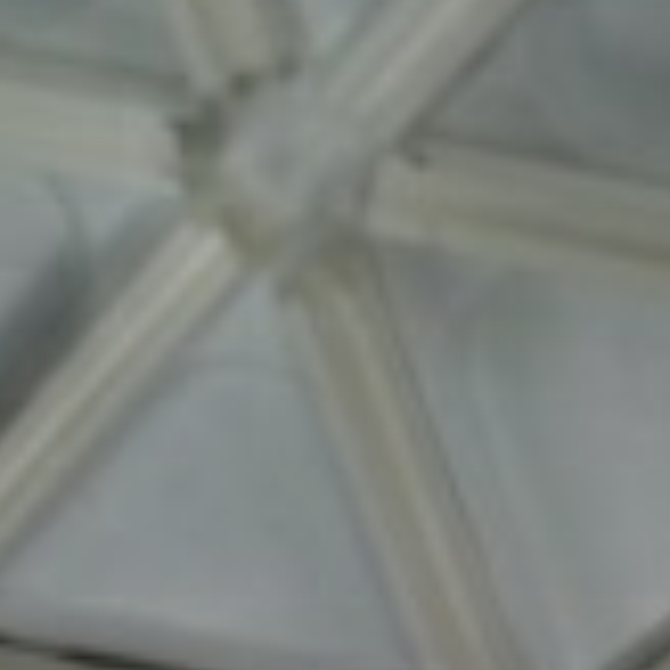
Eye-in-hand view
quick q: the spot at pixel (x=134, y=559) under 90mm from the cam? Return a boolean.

false

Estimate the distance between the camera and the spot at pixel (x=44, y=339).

about 141mm

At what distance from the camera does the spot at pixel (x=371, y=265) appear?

about 125mm

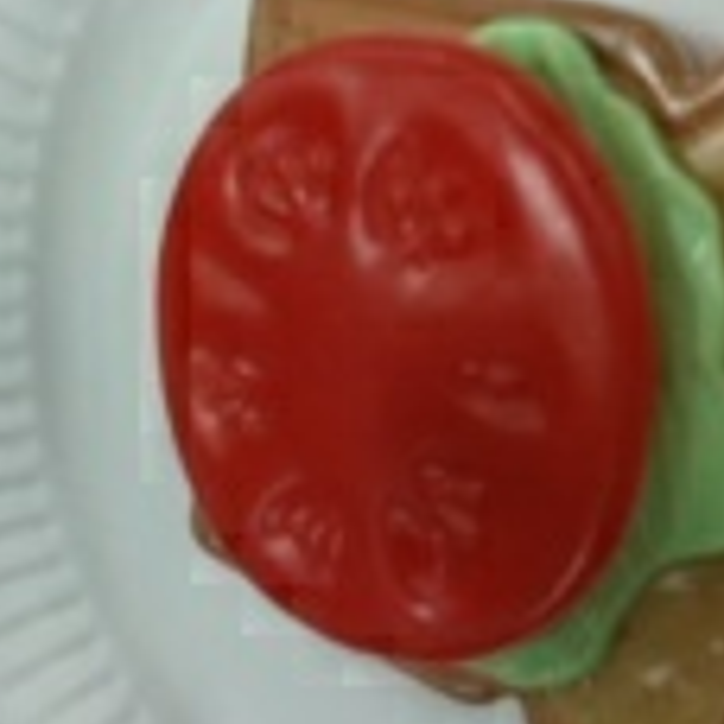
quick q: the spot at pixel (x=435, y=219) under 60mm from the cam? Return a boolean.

false

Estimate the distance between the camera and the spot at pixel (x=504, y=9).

about 104mm

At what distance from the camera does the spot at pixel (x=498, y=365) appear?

about 93mm

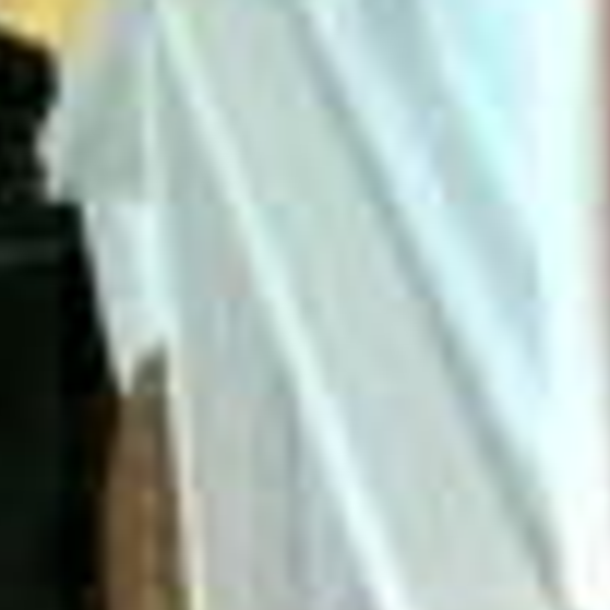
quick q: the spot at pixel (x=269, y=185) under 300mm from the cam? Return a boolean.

true

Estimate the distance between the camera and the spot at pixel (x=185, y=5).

about 165mm

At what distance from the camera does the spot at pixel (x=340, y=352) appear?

about 138mm

